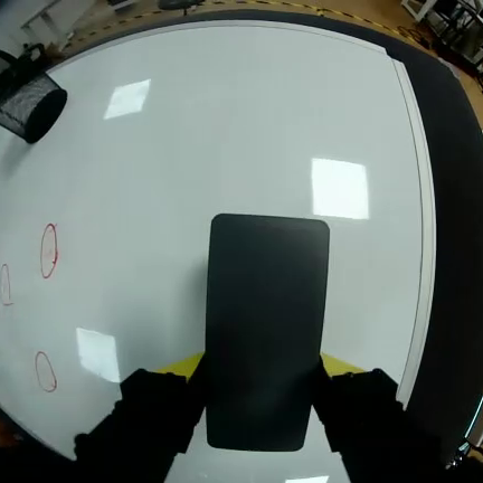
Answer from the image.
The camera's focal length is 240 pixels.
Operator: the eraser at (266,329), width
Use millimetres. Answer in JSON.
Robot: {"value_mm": 46}
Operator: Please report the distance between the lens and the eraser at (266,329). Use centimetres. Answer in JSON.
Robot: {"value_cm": 8.9}
